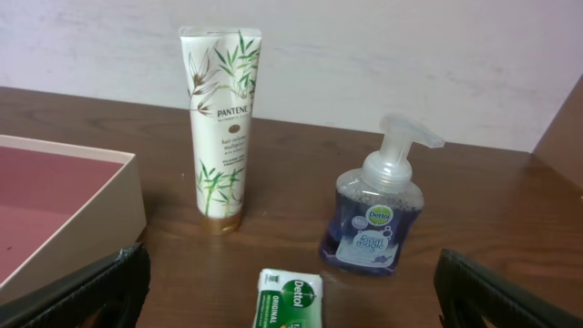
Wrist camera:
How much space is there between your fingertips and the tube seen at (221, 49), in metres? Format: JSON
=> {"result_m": 0.20}
